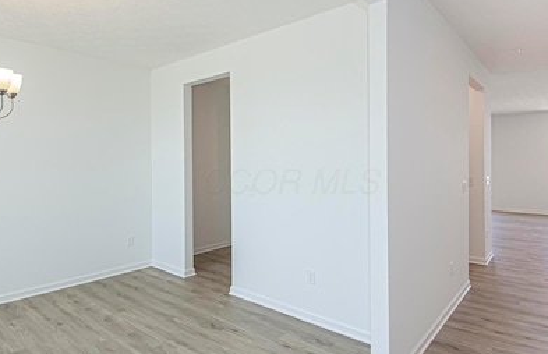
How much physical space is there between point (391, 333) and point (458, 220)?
1.80m

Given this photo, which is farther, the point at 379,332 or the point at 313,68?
the point at 313,68

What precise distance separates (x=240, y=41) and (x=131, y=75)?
186 cm

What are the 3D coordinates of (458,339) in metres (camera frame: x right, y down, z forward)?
(1.49, 1.30, 2.78)

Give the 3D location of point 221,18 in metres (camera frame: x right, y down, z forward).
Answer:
(-0.45, -1.39, 3.17)

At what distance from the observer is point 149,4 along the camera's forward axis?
293 cm

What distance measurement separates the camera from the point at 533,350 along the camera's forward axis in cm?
256

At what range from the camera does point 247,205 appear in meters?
3.74

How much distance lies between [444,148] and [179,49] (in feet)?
9.71

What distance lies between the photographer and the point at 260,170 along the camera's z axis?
3591 millimetres

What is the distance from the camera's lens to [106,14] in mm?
3140

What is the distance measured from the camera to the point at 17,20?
3.31 metres

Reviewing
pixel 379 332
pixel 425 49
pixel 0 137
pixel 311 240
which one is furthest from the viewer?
pixel 0 137

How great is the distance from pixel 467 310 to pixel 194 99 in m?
4.53

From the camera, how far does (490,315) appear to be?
318 centimetres

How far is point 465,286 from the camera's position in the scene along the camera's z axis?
3759 mm

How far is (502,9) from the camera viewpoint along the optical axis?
9.15 feet

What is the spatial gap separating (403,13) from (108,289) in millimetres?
4033

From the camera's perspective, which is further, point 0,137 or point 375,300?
point 0,137

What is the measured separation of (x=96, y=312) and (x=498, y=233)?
23.1ft

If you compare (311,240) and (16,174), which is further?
(16,174)

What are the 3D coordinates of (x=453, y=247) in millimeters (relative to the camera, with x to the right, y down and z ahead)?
(1754, 683, 3361)

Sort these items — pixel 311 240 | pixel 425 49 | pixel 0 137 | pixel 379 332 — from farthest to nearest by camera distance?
pixel 0 137
pixel 311 240
pixel 425 49
pixel 379 332
